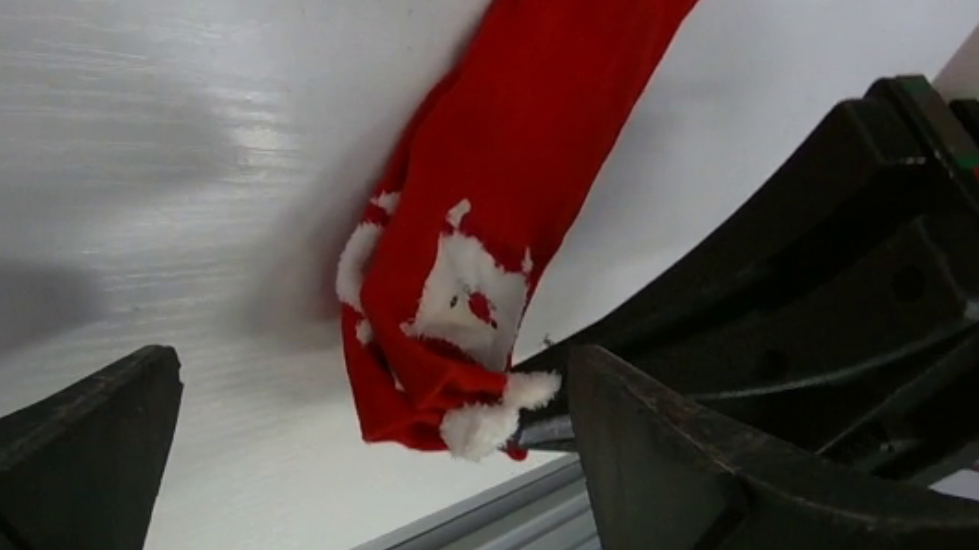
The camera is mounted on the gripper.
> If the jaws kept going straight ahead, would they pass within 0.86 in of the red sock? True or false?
False
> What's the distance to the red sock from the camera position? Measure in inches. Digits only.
7.9
